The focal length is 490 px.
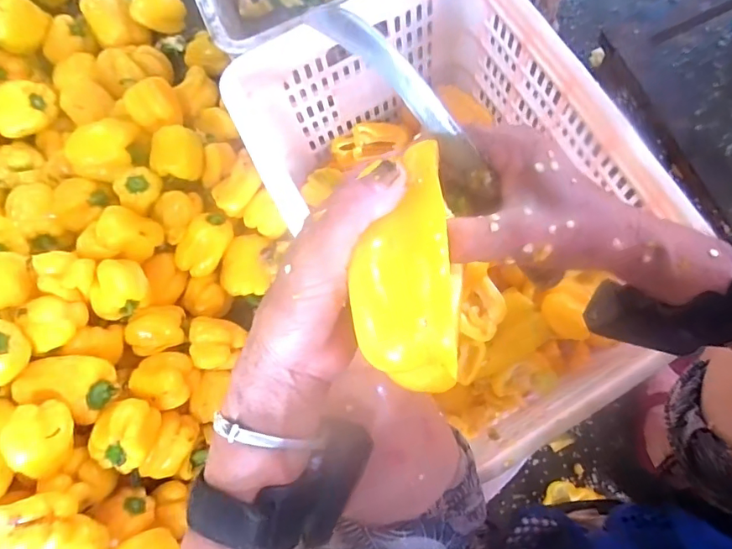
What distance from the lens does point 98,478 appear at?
0.679m

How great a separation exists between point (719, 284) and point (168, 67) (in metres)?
0.943

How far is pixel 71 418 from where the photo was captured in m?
0.638

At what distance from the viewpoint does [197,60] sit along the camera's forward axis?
912 mm

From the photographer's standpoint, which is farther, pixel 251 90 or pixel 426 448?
pixel 251 90

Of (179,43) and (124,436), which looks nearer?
(124,436)

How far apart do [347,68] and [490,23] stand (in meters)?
0.196

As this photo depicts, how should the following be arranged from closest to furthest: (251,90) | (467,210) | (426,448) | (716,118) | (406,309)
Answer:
(406,309), (467,210), (426,448), (251,90), (716,118)

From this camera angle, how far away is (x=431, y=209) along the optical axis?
22.2 centimetres

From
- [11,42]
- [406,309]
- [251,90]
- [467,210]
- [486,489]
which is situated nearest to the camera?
[406,309]

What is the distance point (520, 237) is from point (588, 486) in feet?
1.979

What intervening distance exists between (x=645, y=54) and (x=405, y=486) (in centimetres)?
69.5

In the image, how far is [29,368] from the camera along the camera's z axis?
0.686 m

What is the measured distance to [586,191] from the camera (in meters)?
0.237

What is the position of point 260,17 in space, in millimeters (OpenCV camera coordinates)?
(-194, -484, 952)

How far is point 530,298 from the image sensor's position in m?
0.574

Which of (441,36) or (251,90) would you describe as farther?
(441,36)

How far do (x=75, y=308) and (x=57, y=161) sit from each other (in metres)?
0.312

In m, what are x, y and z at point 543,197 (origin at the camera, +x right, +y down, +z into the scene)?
(0.086, -0.037, 0.231)

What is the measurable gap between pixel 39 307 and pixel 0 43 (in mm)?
553

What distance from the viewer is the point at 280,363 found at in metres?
0.240

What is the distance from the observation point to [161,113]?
79.1 centimetres

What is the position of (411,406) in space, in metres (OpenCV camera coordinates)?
(0.033, 0.093, 0.343)
